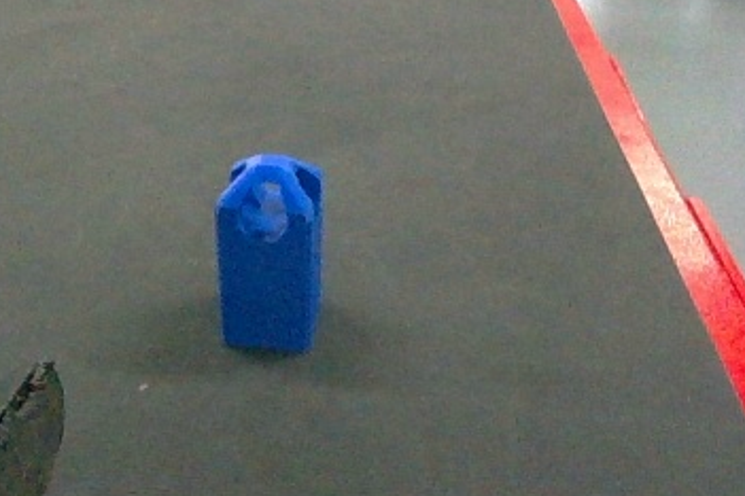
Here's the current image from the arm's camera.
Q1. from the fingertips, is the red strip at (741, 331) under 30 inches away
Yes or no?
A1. Yes

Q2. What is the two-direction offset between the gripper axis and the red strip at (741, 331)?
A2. Right 8.1 inches; down 8.9 inches

